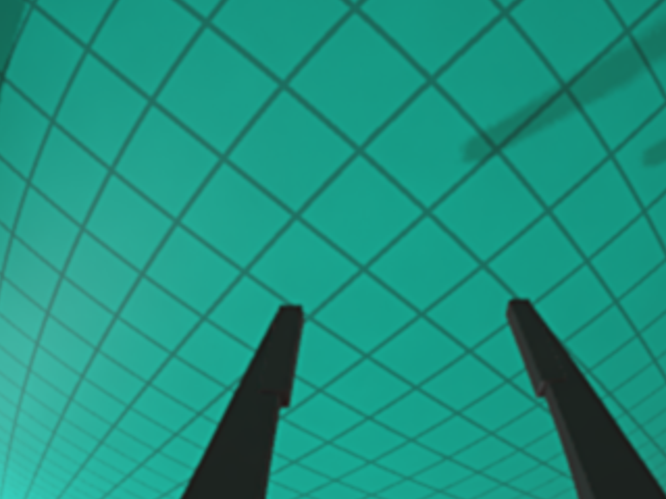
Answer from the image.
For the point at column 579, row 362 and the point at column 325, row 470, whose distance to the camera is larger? point at column 325, row 470
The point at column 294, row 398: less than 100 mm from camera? no
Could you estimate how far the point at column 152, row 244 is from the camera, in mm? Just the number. 159
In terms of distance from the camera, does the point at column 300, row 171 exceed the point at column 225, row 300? no
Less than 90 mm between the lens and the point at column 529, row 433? no
